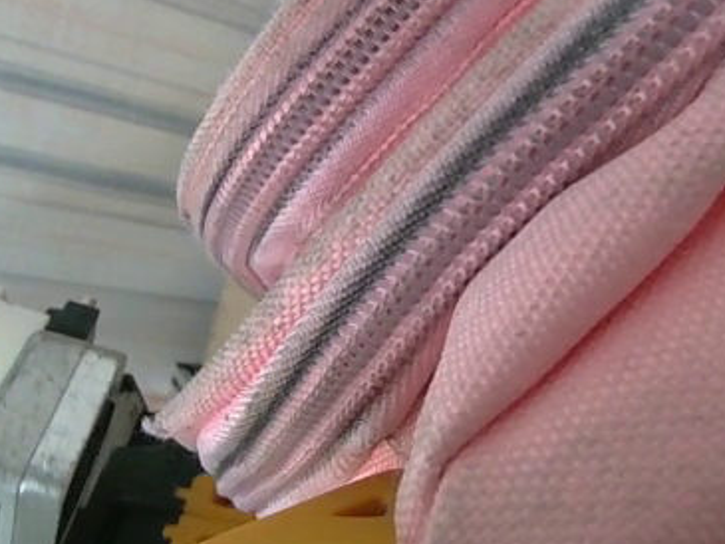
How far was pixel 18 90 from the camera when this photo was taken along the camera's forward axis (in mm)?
724

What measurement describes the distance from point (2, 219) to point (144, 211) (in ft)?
0.41

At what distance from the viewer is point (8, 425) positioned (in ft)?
0.60

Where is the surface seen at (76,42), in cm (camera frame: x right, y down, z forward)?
(-26.0, -21.1, 73.1)

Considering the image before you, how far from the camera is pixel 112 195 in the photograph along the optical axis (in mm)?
786

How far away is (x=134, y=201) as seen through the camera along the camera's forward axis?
0.80m

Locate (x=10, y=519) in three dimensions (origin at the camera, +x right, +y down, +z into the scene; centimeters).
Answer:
(-7.4, 5.2, 17.8)

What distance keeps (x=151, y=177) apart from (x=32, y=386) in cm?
63.2

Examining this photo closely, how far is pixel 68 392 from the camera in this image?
19.2cm

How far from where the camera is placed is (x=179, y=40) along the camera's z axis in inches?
30.15

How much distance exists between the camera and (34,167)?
74.9 cm

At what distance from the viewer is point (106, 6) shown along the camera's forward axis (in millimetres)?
731

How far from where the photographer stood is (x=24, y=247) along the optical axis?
76.8 centimetres

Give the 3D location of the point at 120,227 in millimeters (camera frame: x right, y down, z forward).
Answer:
(-237, -46, 798)

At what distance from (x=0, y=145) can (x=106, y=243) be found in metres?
0.13
